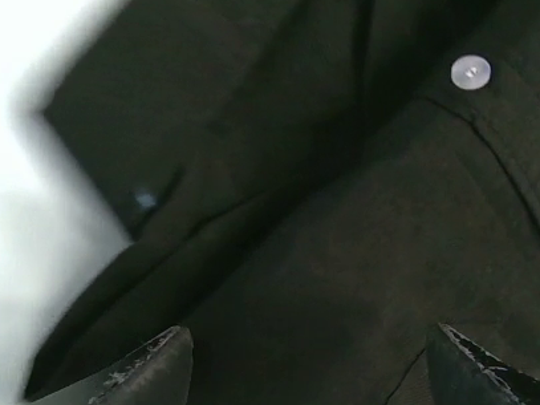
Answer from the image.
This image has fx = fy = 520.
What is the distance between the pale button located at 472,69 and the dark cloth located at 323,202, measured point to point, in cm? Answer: 7 centimeters
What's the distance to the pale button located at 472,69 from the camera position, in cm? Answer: 17 centimeters
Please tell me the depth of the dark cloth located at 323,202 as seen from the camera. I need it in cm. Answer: 16 centimeters
